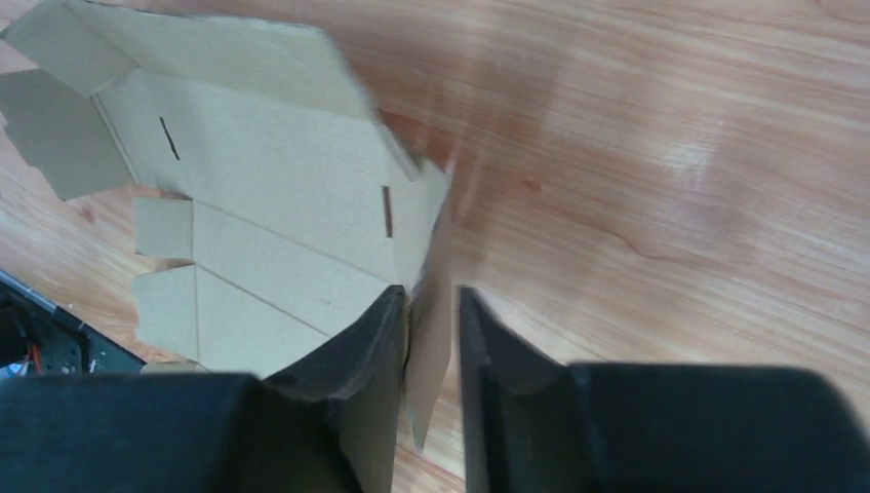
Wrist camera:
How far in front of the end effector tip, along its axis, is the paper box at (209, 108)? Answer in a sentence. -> Only counting the approach direction, the paper box is forward of the fingertip plane by 5.7 inches.
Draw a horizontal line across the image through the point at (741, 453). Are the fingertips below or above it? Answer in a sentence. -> The fingertips appear above the point at (741, 453) in the image.
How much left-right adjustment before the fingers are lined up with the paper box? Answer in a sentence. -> The side offset from the fingertips to the paper box works out to 4.9 inches to the left.
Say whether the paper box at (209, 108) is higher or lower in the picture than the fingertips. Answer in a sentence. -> In the picture, the paper box at (209, 108) appears higher than the fingertips.
